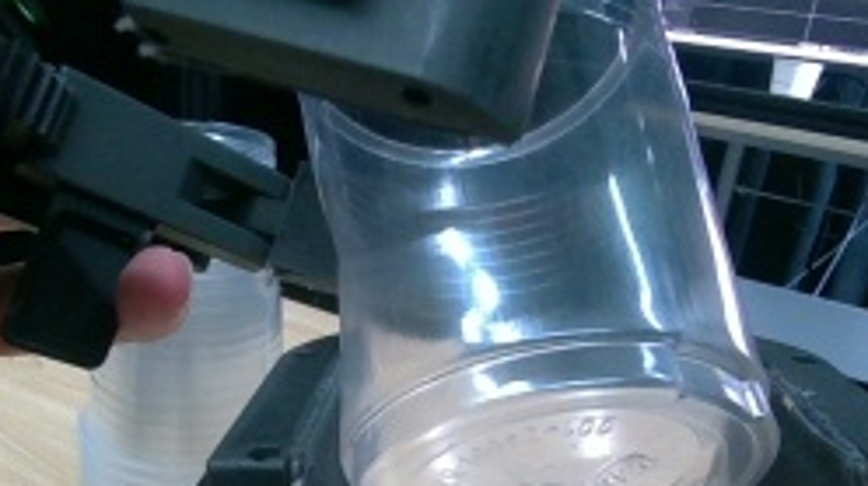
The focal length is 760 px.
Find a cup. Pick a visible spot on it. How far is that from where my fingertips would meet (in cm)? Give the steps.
Where the fingertips would meet: pixel (527, 403), depth ≈ 11.2 cm
Cup: pixel (558, 428), depth ≈ 7.9 cm
Ahead = object depth - fingertip depth = 7.9 - 11.2 = -3.3 cm
Right of the fingertips ≈ 0.1 cm
Down from the fingertips ≈ 0.1 cm
Distance = √(ahead² + right² + down²) = √((-3.3)² + 0.1² + 0.1²) = 3.3 cm
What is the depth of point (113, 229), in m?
0.138
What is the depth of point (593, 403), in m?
0.076
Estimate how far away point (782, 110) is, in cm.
101.0
